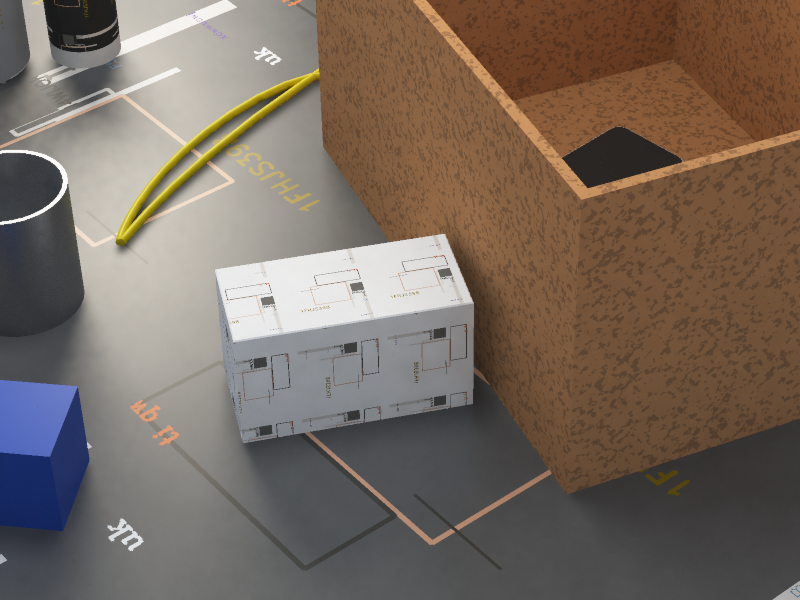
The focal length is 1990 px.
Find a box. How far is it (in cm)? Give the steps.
Position in the image: (346, 337)
Endpoints: (223, 357), (473, 317)
Apparent size = sqrt((473 - 223)^2 + (357 - 317)^2) = 253 px
Actual size: about 15.8 cm
Distance from the camera = focal length * actual size / apparent size = 1990 * 15.8 / 253 = 124.3 cm
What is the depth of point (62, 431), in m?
1.160
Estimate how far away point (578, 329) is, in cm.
111.3
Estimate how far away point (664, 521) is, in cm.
117.5
